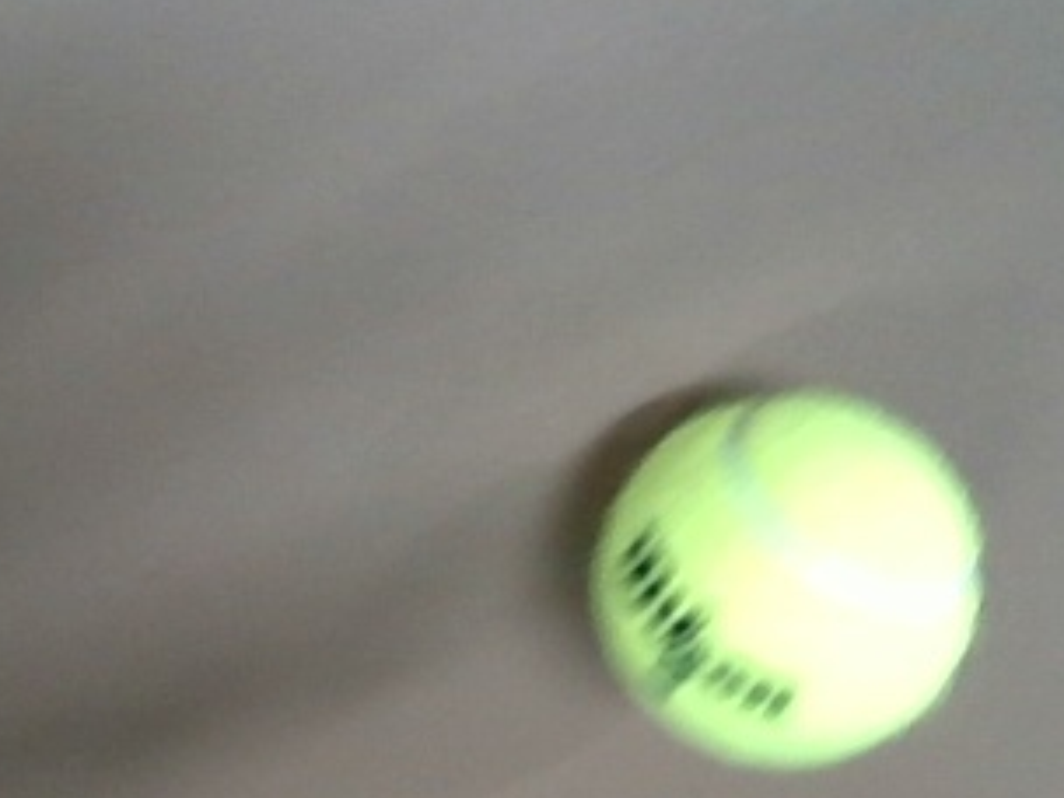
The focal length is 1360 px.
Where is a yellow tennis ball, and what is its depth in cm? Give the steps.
Position in the image: (792, 547)
Opposite edges: (703, 748), (874, 407)
Span in pixels = sqrt((874 - 703)**2 + (748 - 407)**2) = 381 px
Actual span ~ 7.1 cm
Distance = focal length * actual span / span in pixels = 1360 * 7.1 / 381 = 25.3 cm
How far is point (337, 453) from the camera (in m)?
0.262
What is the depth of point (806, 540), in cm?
23.2
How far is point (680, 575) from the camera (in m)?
0.238
